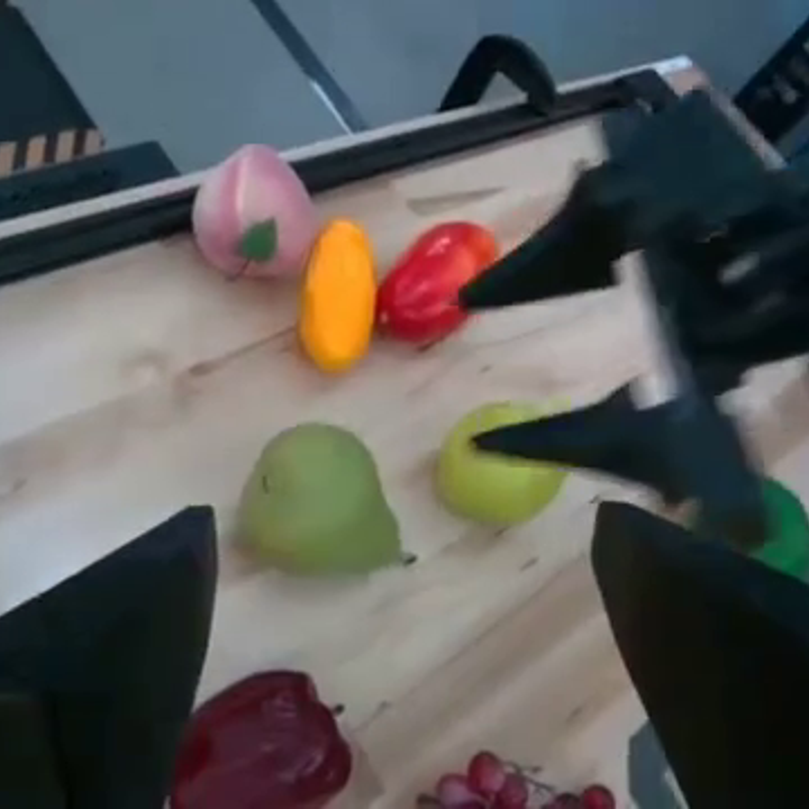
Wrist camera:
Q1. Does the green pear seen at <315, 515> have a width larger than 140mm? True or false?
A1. false

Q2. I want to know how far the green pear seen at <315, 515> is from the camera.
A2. 0.368m

